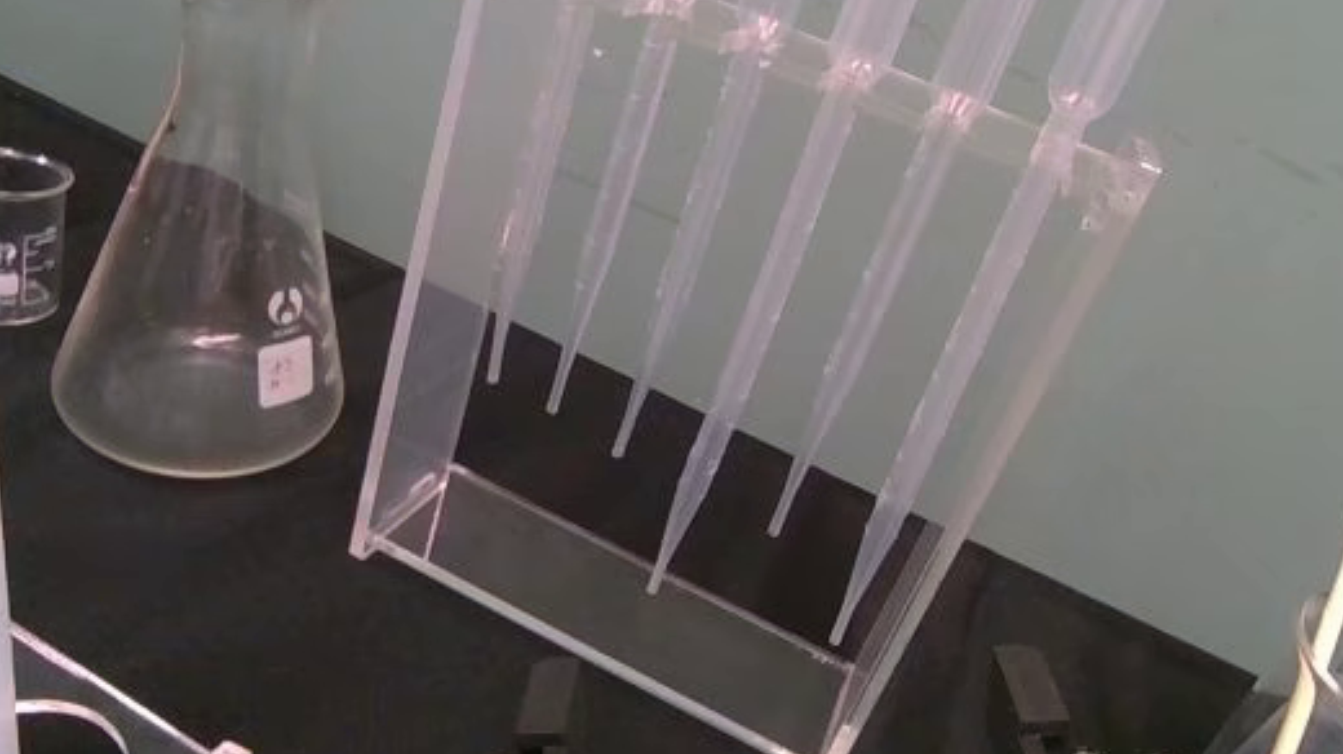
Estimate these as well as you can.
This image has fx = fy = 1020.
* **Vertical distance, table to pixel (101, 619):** 0.0cm
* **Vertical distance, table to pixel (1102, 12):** 21.1cm
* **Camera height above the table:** 22.2cm
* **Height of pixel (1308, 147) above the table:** 16.6cm
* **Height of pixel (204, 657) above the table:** 0.0cm
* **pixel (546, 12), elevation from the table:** 16.8cm
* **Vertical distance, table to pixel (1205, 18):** 20.9cm
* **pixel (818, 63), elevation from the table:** 18.1cm
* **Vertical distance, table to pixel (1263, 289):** 8.4cm
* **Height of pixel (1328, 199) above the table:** 14.4cm
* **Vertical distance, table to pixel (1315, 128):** 17.6cm
